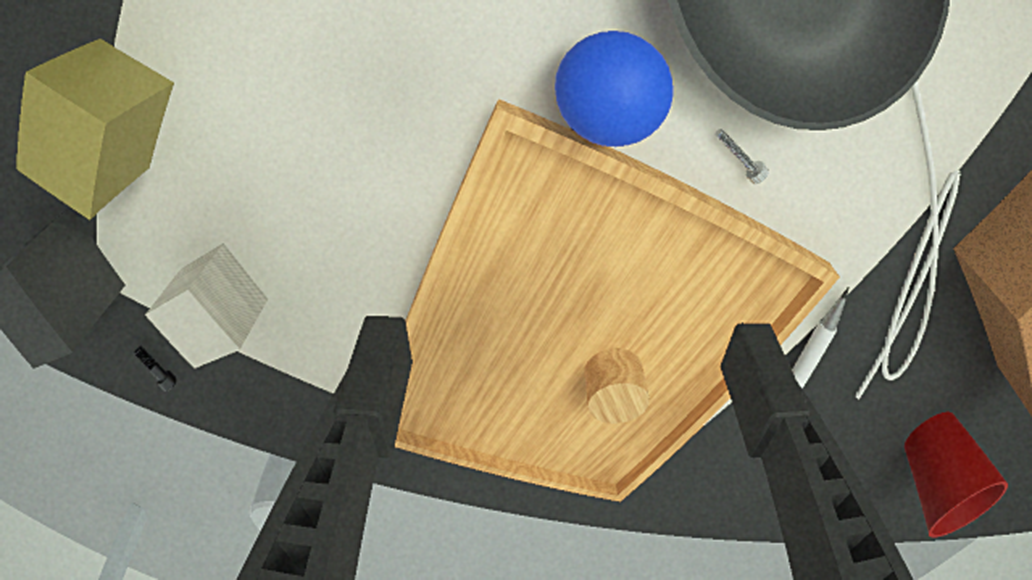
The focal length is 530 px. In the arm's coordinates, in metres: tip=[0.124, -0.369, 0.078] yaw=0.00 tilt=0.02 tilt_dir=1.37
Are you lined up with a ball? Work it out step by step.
Ball: at (613, 89)
Spot straight below the gripper: (550, 136)
Offset right in the picture ≈ 0.017 m
Offset up in the picture ≈ 0.026 m
Picture right, in the arm's axes = (cos(yaw), sin(yaw)) = (cos(0.00), sin(0.00)) = (1.000, 0.000)
Picture up, in the arm's axes = (-sin(yaw), cos(yaw)) = (0.000, 1.000)
Move = offset right × picture right + offset up × picture up = 0.017 × (1.000, 0.000) + 0.026 × (0.000, 1.000) = (0.017, 0.026) m
New position = tip + move = (0.124, -0.369) + (0.017, 0.026) = (0.141, -0.343) m
Distance to move = √(0.017² + 0.026²) = 0.031 m
Lined up (within 0.02 m)? 0.031 ≥ 0.02, so no
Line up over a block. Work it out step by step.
Block: at (208, 306)
Spot straight below the gripper: (550, 136)
Offset right in the picture ≈ -0.148 m
Offset up in the picture ≈ -0.066 m
Picture right, in the arm's axes = (cos(yaw), sin(yaw)) = (cos(0.00), sin(0.00)) = (1.000, 0.000)
Picture up, in the arm's axes = (-sin(yaw), cos(yaw)) = (0.000, 1.000)
Move = offset right × picture right + offset up × picture up = -0.148 × (1.000, 0.000) + (-0.066) × (0.000, 1.000) = (-0.148, -0.066) m
New position = tip + move = (0.124, -0.369) + (-0.148, -0.066) = (-0.024, -0.435) m
Distance to move = √((-0.148)² + (-0.066)²) = 0.162 m
Lined up before the move (within 0.02 m)? 0.162 ≥ 0.02, so no
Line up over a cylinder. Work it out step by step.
Cylinder: at (616, 385)
Spot straight below the gripper: (550, 136)
Offset right in the picture ≈ 0.037 m
Offset up in the picture ≈ -0.114 m
Picture right, in the arm's axes = (cos(yaw), sin(yaw)) = (cos(0.00), sin(0.00)) = (1.000, 0.000)
Picture up, in the arm's axes = (-sin(yaw), cos(yaw)) = (0.000, 1.000)
Move = offset right × picture right + offset up × picture up = 0.037 × (1.000, 0.000) + (-0.114) × (0.000, 1.000) = (0.037, -0.114) m
New position = tip + move = (0.124, -0.369) + (0.037, -0.114) = (0.161, -0.483) m
Distance to move = √(0.037² + (-0.114)²) = 0.120 m
Lined up before the move (within 0.02 m)? 0.120 ≥ 0.02, so no
